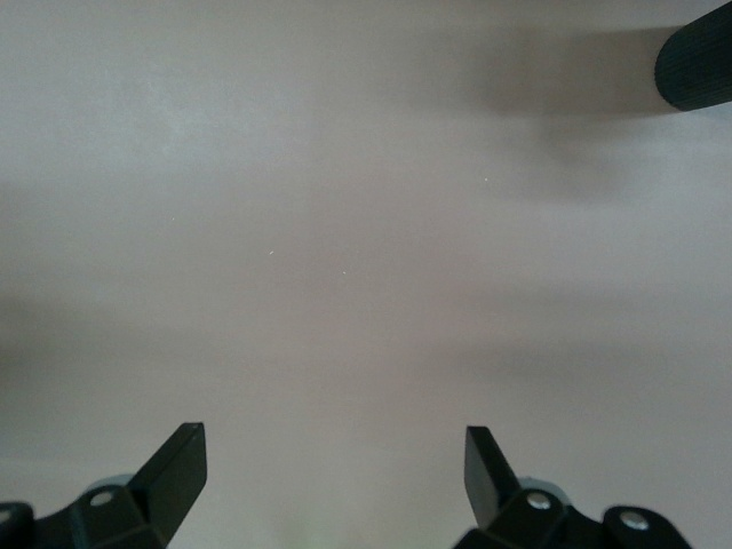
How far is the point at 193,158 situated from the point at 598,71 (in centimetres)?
50.2

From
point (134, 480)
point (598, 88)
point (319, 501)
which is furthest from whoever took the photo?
point (319, 501)

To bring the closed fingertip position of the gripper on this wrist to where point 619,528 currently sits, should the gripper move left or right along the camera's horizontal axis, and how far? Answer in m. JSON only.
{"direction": "right", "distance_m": 0.064}

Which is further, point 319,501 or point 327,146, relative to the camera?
point 319,501

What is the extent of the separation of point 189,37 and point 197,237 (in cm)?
23.9

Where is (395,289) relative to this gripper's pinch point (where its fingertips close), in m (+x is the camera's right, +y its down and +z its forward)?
(0.045, -0.042, 0.416)

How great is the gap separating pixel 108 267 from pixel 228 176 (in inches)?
7.99

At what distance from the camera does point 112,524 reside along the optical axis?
0.320 ft

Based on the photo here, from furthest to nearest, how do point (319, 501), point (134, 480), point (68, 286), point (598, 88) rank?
1. point (319, 501)
2. point (68, 286)
3. point (598, 88)
4. point (134, 480)

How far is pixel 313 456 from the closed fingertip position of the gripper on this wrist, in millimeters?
512

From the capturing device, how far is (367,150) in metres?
0.55

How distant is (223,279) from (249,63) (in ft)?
0.88

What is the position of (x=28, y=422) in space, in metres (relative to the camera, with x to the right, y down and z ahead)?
(-0.486, 0.209, 0.625)

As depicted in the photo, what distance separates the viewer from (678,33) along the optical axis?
19.08 inches

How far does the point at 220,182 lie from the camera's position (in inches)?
21.84

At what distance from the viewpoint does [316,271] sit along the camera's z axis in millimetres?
576

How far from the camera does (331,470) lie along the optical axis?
2.083 ft

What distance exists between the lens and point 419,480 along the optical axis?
637 millimetres

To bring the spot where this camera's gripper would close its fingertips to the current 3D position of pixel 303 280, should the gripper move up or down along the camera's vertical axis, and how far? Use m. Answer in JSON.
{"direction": "up", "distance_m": 0.054}

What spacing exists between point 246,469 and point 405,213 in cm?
43.0

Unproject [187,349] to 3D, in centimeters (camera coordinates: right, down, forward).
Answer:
(-24.8, 10.0, 60.0)

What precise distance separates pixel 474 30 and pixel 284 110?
243 millimetres

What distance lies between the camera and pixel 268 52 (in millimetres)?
523

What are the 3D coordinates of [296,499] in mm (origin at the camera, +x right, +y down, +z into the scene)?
(-106, 327, 645)

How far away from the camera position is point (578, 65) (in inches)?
20.55

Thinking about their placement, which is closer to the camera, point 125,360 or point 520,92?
point 520,92

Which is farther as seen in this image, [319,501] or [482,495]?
[319,501]
